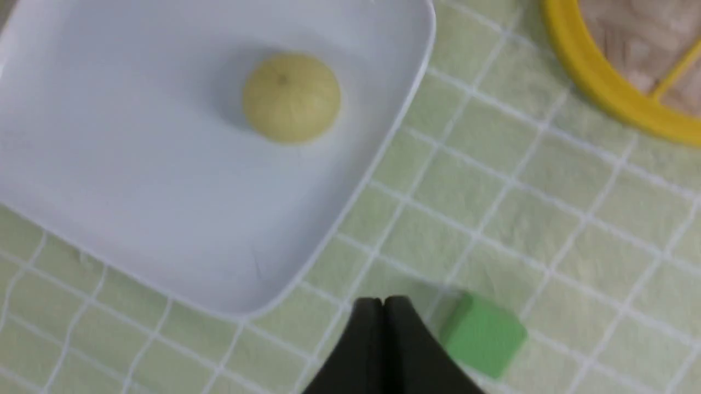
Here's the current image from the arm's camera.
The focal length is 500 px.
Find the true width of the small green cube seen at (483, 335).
The small green cube seen at (483, 335): about 4.0cm.
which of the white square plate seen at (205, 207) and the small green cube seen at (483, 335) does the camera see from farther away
The white square plate, it's more distant.
